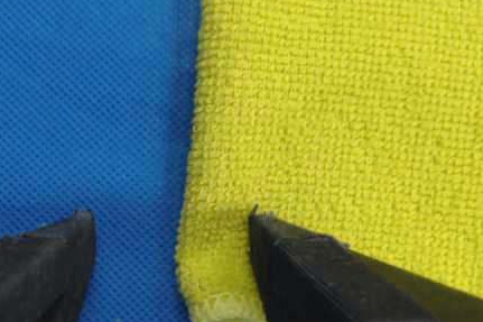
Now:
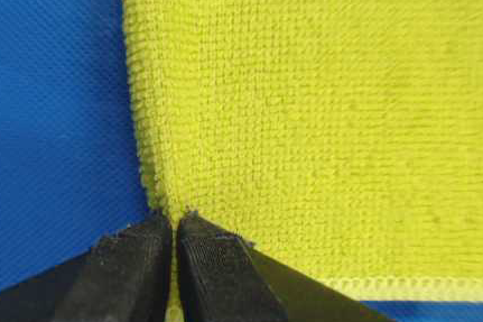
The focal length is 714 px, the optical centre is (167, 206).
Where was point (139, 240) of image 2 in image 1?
on the gripper
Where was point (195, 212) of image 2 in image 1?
moved
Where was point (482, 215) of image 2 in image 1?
out of view
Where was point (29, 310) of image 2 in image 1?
on the gripper
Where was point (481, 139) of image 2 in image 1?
out of view
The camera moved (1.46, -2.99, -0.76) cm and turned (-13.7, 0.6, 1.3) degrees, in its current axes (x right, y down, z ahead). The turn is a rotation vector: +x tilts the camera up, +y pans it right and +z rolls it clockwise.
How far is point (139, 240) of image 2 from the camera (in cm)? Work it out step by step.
Match in image 1: it moves with the camera, so can't triangulate
Depth by eye ≈ 13.2 cm
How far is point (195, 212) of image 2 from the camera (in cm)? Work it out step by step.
Match in image 1: it moved, so can't triangulate
Depth by eye ≈ 15.5 cm
